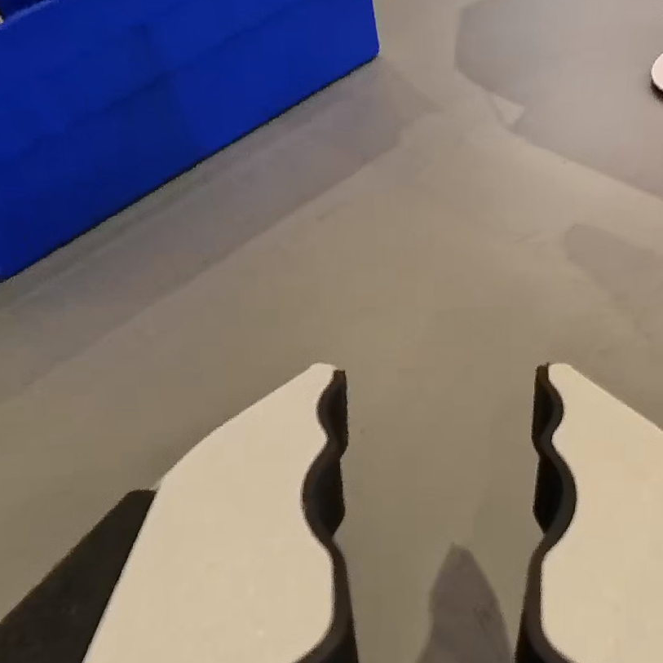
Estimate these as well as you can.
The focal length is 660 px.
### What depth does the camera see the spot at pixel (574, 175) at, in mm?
309

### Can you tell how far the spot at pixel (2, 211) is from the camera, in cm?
37.4

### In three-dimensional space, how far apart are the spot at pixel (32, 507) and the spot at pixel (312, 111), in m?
0.272

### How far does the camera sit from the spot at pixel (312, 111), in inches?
16.7

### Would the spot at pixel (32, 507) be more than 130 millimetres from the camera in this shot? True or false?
True.

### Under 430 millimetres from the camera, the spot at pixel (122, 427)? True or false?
True.

